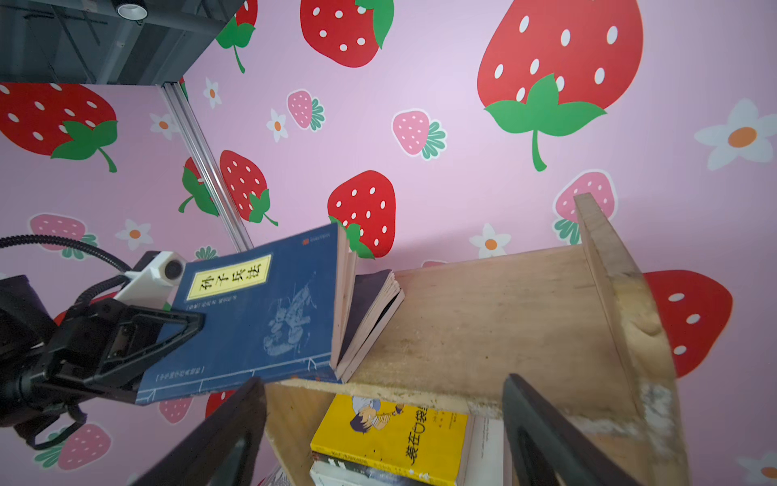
- the yellow book near (391, 438) position wrt fingertips: 1 cm right, then 28 cm down, then 14 cm forward.
- the navy book near (260, 320) separation from fingertips: 18 cm.
